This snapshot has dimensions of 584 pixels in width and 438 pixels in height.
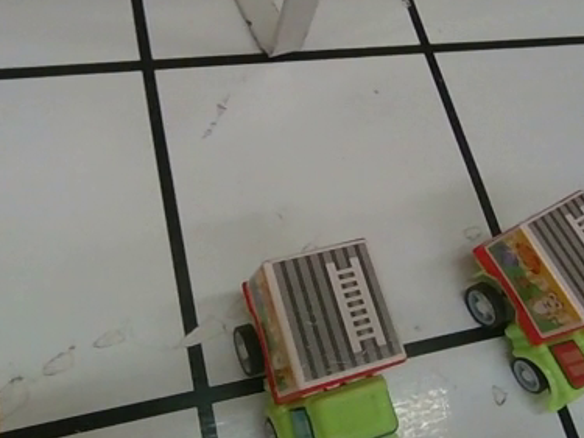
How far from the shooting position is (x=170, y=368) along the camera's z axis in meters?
0.16

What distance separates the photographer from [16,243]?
0.529 feet

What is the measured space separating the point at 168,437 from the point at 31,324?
4.4 centimetres

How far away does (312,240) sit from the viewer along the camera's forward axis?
0.18 metres

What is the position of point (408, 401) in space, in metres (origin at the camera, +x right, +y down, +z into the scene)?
(0.032, 0.049, 0.171)

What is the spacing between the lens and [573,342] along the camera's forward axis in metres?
0.16

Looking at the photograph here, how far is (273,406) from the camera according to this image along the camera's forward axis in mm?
151

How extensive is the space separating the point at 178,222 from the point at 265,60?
0.06 metres

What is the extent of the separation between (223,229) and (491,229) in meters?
0.09

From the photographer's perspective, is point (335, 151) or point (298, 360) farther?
point (335, 151)

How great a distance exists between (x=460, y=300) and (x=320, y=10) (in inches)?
4.32

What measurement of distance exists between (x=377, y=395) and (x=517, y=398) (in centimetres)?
6.2

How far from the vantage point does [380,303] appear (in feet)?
0.46

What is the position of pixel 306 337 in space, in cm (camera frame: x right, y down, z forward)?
(0.3, 2.5, 13.3)

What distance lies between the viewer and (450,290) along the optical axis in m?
0.19

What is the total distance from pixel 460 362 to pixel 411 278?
0.03m

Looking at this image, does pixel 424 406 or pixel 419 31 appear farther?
pixel 419 31

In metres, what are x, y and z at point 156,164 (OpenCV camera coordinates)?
(-0.039, -0.016, 0.179)

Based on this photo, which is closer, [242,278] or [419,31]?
[242,278]

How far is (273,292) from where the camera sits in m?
0.14

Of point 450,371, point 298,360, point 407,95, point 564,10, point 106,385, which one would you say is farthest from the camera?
point 564,10

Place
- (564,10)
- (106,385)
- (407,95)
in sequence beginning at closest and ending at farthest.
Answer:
(106,385) → (407,95) → (564,10)

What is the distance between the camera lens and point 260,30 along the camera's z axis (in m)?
0.20
